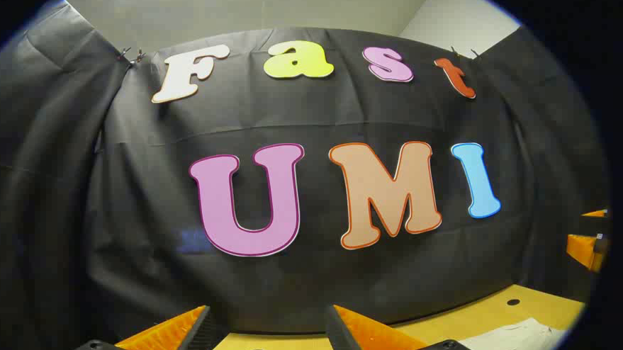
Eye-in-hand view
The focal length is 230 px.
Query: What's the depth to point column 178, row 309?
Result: 0.500 m from the camera.
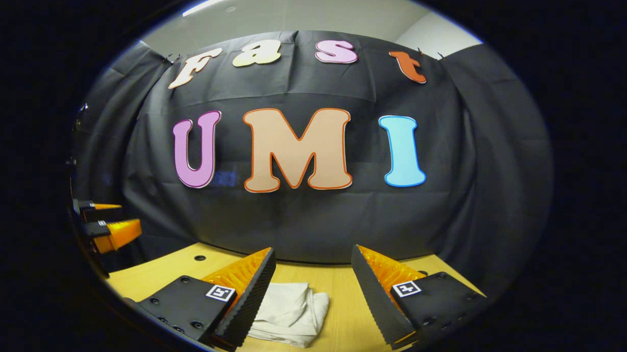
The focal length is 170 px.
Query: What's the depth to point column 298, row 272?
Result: 0.493 m from the camera.
